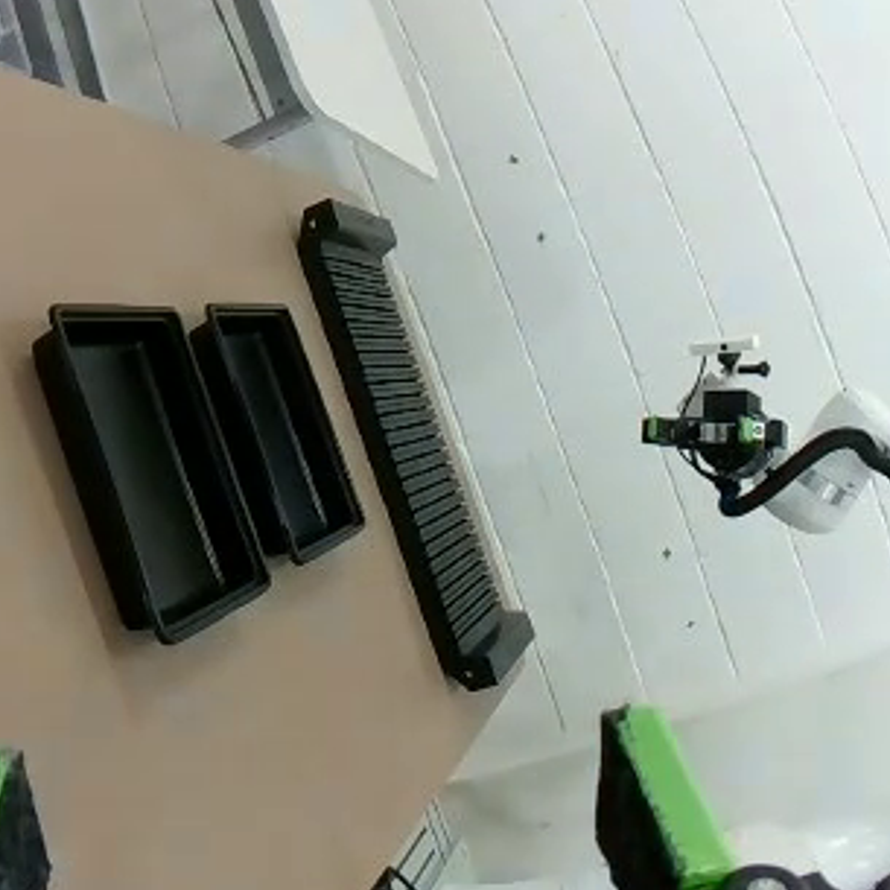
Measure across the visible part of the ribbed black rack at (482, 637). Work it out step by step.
True size ≈ 47.4 cm
Edge pixels: (331, 202), (498, 682)
Size in pixels = √((498 − 331)² + (682 − 202)²) = 508 px
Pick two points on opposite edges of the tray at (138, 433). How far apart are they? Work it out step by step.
True size ≈ 19.1 cm
Edge pixels: (94, 307), (205, 626)
Size in pixels = √((205 − 94)² + (626 − 307)²) = 338 px
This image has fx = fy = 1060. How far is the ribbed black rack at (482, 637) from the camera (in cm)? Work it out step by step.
Distance = focal length × true size / size in pixels = 1060 × 47.4 / 508 = 98.9 cm
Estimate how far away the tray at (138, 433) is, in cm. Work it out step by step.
Distance = focal length × true size / size in pixels = 1060 × 19.1 / 338 = 59.9 cm
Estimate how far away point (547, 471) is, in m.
2.145
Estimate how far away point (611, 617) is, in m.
2.108
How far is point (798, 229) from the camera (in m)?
1.937
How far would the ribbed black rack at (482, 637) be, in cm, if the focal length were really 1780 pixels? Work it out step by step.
Distance = focal length × true size / size in pixels = 1780 × 47.4 / 508 = 166.1 cm
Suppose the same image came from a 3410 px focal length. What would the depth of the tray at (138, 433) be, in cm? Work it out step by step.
Distance = focal length × true size / size in pixels = 3410 × 19.1 / 338 = 192.7 cm
